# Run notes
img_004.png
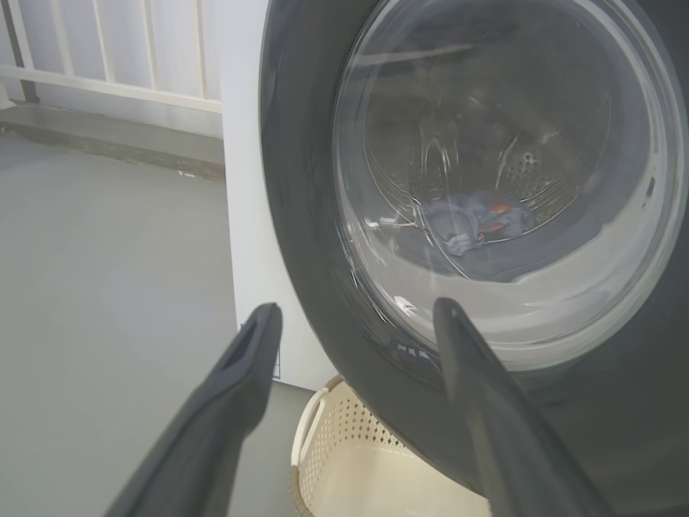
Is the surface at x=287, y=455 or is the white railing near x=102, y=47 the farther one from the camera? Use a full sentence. From the camera's viewpoint, the farther of the surface at x=287, y=455 and the white railing near x=102, y=47 is the white railing near x=102, y=47.
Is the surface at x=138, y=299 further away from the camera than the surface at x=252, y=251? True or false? True
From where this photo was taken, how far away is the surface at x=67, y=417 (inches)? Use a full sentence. Measured from the camera, the surface at x=67, y=417 is 22.9 inches away.
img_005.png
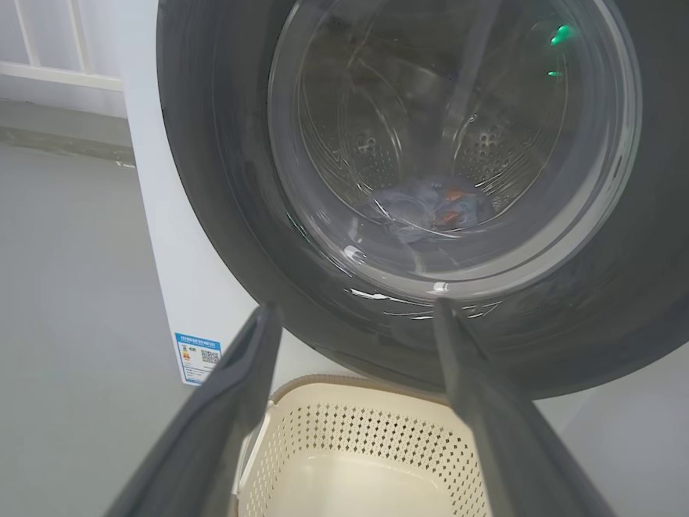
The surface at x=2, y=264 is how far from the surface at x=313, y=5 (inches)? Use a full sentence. Between the surface at x=313, y=5 and the surface at x=2, y=264, the distance is 33.1 inches.
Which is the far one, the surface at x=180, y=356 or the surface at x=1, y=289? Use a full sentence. Between the surface at x=1, y=289 and the surface at x=180, y=356, the one that lies farther from the camera is the surface at x=1, y=289.
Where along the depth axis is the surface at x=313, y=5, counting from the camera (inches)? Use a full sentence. The camera sees the surface at x=313, y=5 at a depth of 12.6 inches.
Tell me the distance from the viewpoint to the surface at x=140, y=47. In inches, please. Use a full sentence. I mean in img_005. The photo places the surface at x=140, y=47 at a depth of 13.2 inches.
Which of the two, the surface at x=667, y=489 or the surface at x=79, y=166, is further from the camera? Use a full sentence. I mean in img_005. When the surface at x=667, y=489 and the surface at x=79, y=166 are compared by camera distance, the farther is the surface at x=79, y=166.
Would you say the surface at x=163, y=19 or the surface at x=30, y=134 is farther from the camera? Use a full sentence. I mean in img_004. Given the surface at x=163, y=19 and the surface at x=30, y=134, the farther one from the lens is the surface at x=30, y=134.
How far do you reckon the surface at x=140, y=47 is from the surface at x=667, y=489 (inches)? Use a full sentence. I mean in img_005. The estimated distance from the surface at x=667, y=489 to the surface at x=140, y=47 is 34.0 inches.
